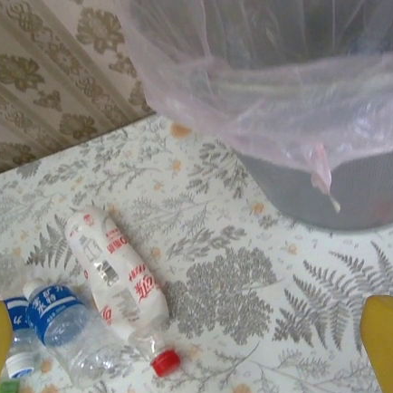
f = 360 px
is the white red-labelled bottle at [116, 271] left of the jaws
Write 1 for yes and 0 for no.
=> 1
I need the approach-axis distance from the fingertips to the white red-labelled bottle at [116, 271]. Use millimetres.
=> 291
